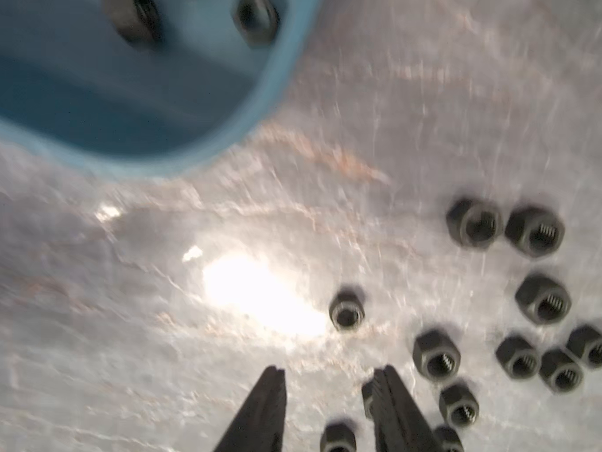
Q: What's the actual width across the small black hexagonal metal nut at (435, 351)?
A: 2.5 centimetres
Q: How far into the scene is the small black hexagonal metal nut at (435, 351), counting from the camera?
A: 16.8 centimetres
